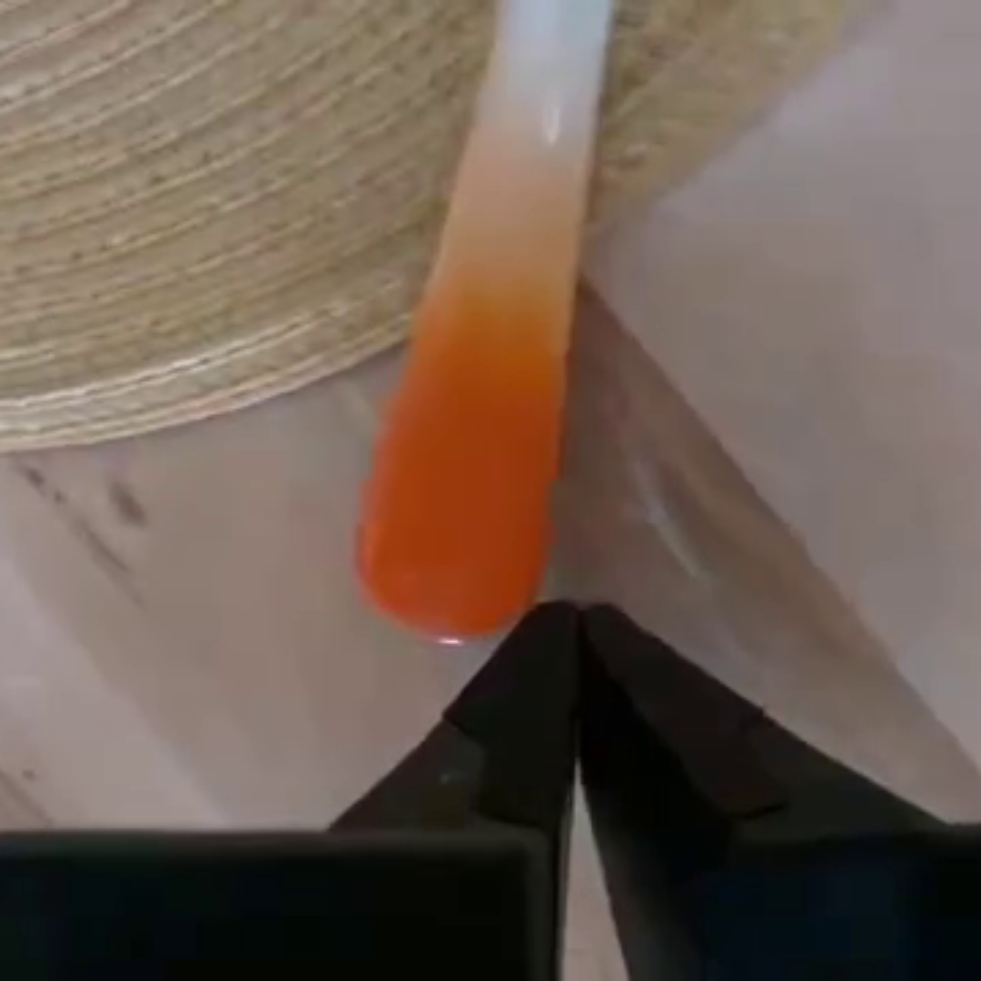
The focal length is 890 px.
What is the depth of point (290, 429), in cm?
9.8
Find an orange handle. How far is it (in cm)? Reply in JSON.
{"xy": [480, 410], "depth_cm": 8.7}
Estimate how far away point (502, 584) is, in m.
0.091
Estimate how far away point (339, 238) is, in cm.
9.3
